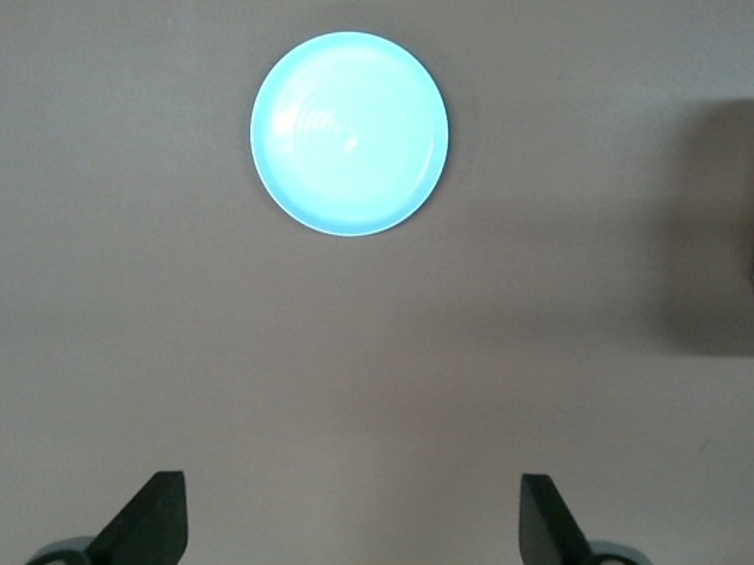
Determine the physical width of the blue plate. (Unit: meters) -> 0.185 m, roughly.
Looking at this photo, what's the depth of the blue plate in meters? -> That's 0.540 m.
